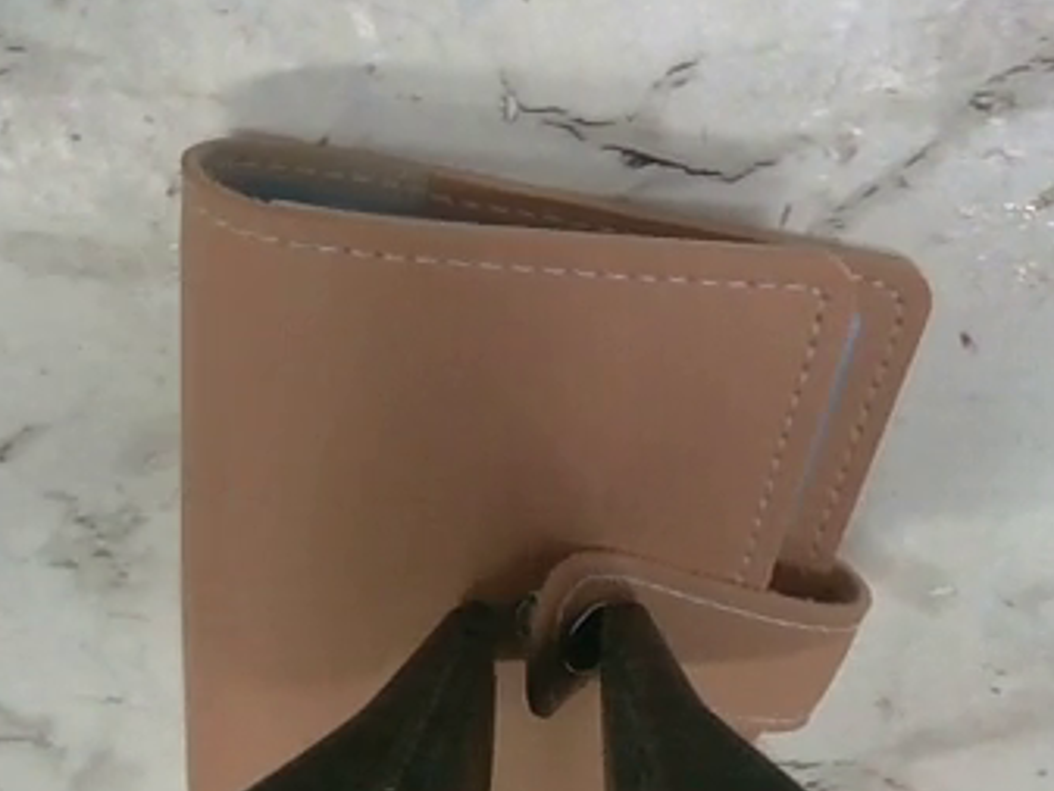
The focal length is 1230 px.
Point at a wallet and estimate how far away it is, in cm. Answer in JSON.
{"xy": [539, 401], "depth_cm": 13.1}
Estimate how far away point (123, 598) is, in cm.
16.7
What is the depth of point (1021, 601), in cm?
17.2
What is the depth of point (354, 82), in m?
0.128
